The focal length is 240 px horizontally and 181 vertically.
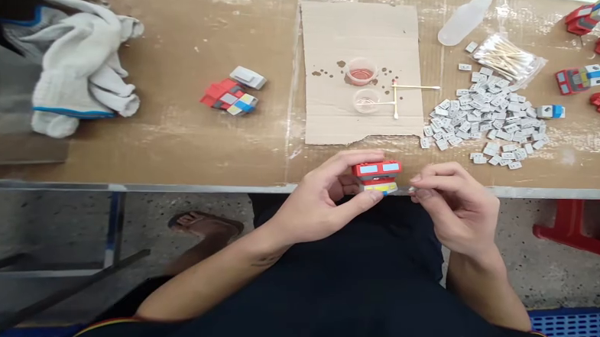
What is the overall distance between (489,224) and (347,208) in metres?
0.127

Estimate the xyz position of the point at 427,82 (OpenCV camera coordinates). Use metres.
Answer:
(0.170, -0.155, 0.277)

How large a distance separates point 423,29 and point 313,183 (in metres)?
0.312

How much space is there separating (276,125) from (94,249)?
124.2 cm

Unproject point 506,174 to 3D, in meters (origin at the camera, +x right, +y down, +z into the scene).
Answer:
(0.289, 0.017, 0.279)

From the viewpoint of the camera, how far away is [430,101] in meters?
0.278

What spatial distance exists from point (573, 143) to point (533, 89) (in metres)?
0.123

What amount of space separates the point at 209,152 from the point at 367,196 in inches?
8.53

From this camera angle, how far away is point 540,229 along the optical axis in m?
0.917

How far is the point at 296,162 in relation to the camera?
32.6 centimetres

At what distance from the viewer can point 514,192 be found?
284 millimetres

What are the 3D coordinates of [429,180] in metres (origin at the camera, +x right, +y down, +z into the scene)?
(0.108, 0.016, 0.186)

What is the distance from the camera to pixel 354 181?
10.50 inches

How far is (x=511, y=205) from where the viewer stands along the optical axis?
3.131 feet

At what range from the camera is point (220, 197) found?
1.176 m

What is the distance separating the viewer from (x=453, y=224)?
19.4 centimetres

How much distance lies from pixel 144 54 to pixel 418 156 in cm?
38.1

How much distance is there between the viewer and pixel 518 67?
0.237 meters
